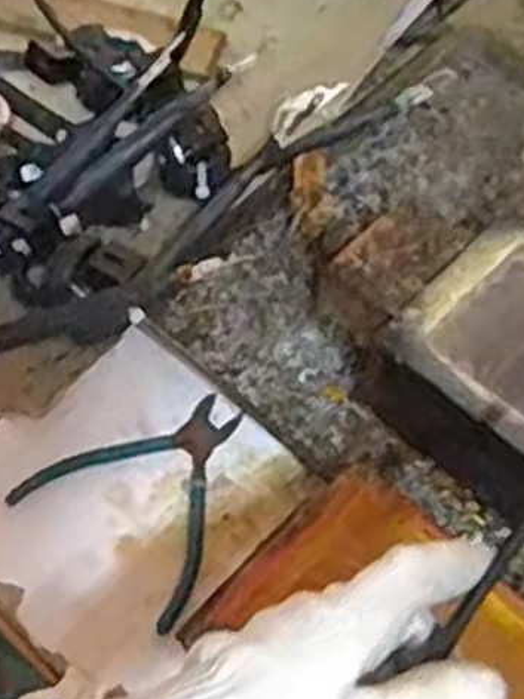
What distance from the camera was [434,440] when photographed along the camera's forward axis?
2.191 ft

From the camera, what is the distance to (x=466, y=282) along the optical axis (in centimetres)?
63.5

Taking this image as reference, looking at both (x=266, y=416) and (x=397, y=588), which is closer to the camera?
(x=397, y=588)

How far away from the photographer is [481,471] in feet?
2.183

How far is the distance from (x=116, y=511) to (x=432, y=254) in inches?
9.90

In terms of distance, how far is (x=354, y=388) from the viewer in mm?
683

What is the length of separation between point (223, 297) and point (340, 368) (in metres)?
0.093

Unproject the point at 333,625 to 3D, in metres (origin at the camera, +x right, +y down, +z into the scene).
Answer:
(0.025, 0.097, 0.370)

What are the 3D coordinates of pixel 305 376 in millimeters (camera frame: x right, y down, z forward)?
(27, 18, 687)

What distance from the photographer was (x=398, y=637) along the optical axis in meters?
0.393

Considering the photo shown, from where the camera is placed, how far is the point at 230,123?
82.7 cm

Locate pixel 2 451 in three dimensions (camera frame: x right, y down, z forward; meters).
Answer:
(-0.159, 0.063, 0.627)

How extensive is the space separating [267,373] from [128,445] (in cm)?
10.6

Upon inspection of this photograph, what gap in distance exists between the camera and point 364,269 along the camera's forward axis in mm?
646

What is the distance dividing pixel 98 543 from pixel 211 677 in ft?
0.862

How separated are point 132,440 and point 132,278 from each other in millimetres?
102

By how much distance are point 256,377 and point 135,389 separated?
79mm

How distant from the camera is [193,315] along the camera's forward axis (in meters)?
0.697

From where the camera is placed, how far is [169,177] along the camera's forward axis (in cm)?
74.8
